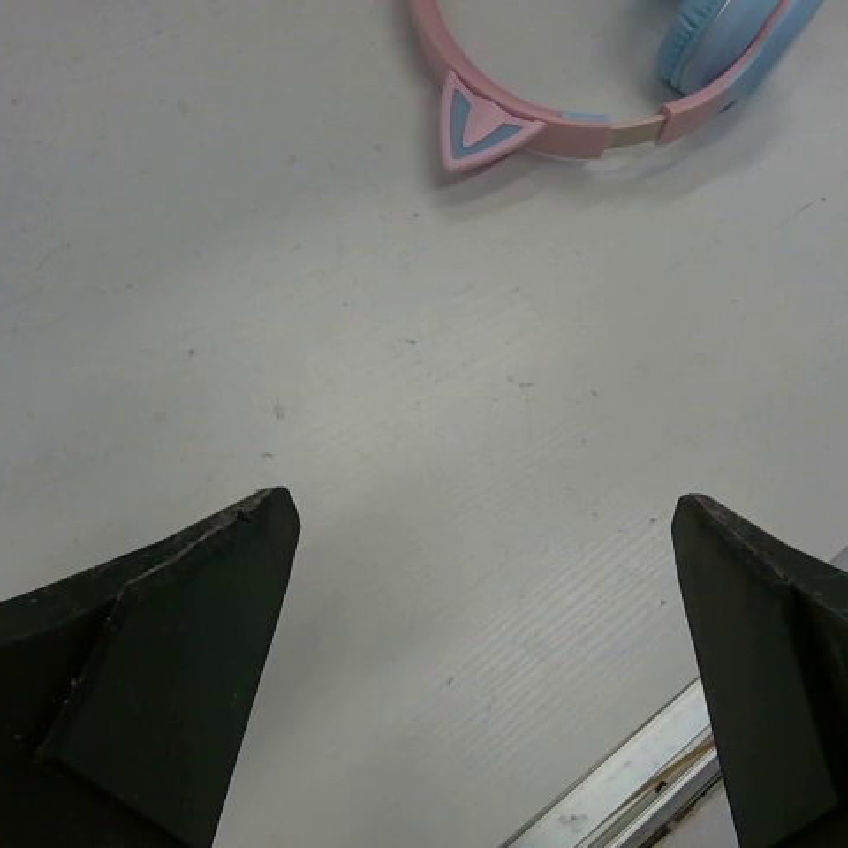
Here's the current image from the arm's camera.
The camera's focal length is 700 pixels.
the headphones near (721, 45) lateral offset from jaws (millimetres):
right by 106
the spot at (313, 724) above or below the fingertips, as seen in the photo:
below
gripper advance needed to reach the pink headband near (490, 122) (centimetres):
23.7
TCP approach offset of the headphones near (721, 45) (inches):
10.6
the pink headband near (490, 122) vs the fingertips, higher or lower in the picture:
higher
